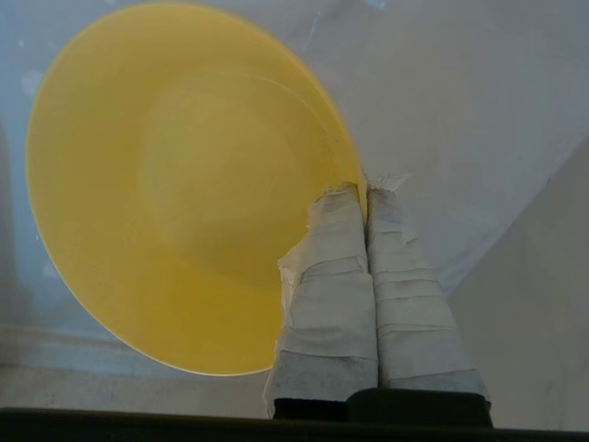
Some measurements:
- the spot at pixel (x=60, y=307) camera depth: 15 in
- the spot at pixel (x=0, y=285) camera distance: 14 in
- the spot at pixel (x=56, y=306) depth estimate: 15 in
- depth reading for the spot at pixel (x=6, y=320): 15 in
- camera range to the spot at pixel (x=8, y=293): 15 in
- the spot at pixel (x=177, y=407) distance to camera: 17 in
